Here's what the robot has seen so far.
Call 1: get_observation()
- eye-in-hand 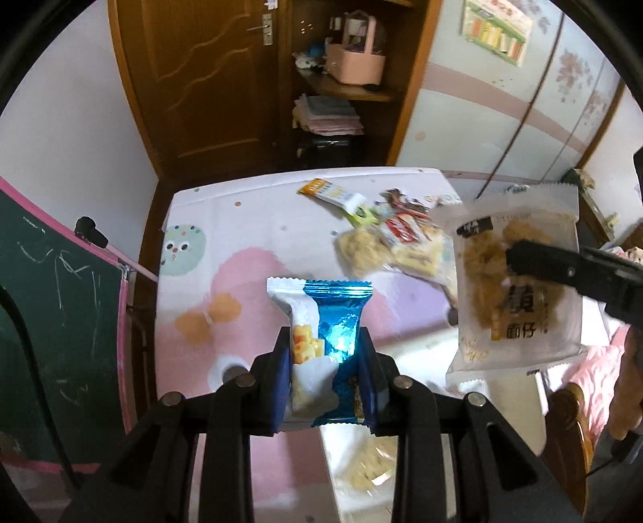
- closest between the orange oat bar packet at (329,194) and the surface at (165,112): The orange oat bar packet at (329,194)
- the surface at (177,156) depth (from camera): 1.249m
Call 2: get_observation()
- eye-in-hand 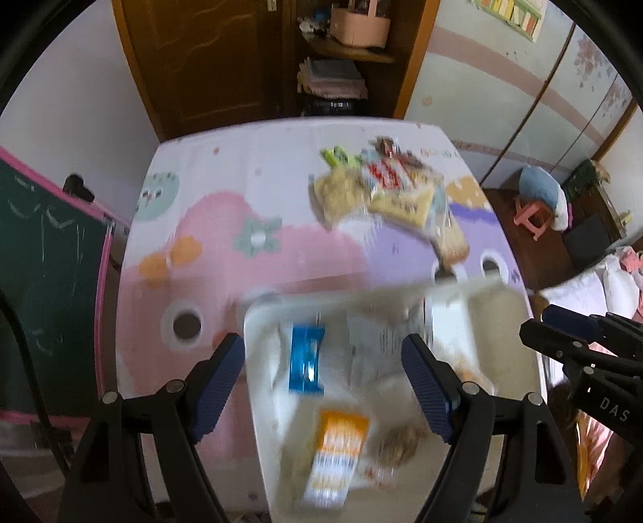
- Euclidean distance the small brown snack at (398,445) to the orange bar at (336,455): 0.077m
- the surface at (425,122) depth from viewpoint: 0.840m
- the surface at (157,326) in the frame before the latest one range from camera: 0.326m
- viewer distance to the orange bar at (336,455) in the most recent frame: 0.184m
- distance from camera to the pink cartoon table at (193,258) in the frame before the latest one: 0.390m
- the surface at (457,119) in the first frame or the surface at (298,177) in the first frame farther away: The surface at (457,119) in the first frame
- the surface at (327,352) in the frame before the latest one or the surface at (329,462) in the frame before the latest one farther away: The surface at (329,462) in the frame before the latest one
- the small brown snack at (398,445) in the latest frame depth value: 0.212m
